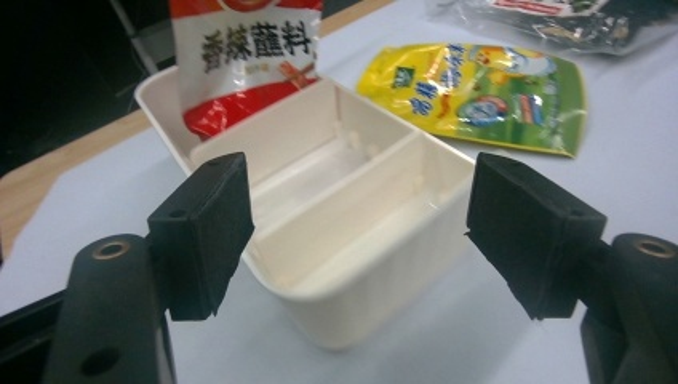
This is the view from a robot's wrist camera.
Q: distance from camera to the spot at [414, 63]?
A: I'd say 35.9 cm.
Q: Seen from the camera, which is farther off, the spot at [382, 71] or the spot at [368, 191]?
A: The spot at [382, 71] lies farther out.
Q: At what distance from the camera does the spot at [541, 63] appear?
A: Roughly 32.3 cm from the viewpoint.
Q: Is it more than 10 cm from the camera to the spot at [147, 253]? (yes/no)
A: No
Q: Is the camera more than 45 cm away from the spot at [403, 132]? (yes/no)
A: No
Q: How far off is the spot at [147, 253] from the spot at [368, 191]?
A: About 16.8 cm.
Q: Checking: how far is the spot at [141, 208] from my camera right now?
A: That's 30.2 cm.
